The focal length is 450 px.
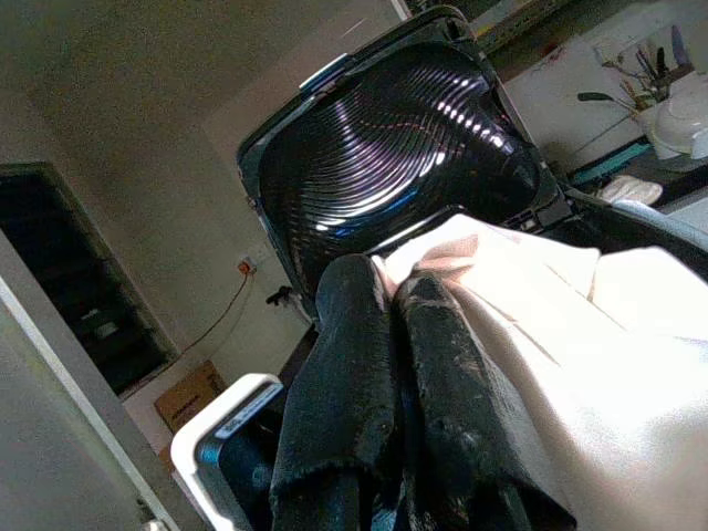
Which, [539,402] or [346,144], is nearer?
[539,402]

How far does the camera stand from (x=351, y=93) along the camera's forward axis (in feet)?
2.452

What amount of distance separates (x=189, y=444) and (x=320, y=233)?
690mm

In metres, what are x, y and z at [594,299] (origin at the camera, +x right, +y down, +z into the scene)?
(0.056, 0.009, 0.105)

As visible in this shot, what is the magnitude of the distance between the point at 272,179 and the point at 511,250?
0.761 meters

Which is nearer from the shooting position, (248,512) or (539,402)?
(539,402)

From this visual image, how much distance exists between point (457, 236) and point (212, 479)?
10.4 cm

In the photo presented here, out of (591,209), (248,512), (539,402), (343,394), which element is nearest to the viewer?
(343,394)

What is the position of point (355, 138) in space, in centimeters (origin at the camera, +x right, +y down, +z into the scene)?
(0.2, -20.8, 76.8)

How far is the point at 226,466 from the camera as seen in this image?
0.139m

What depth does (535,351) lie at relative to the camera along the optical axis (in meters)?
0.089

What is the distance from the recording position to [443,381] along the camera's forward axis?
0.061 metres

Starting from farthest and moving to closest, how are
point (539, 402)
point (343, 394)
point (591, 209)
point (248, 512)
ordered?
point (591, 209), point (248, 512), point (539, 402), point (343, 394)

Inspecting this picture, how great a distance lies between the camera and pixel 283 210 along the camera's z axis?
839mm

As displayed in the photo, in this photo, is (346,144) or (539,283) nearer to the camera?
(539,283)

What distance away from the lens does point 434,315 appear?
2.85 inches

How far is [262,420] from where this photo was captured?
14.9cm

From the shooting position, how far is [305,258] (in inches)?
33.33

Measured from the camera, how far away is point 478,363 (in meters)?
0.063

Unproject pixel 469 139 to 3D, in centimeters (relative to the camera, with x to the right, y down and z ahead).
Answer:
(18.4, -19.2, 71.7)

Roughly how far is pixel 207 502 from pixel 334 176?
27.30 inches

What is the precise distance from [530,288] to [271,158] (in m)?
0.762

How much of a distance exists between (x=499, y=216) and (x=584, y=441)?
679 mm
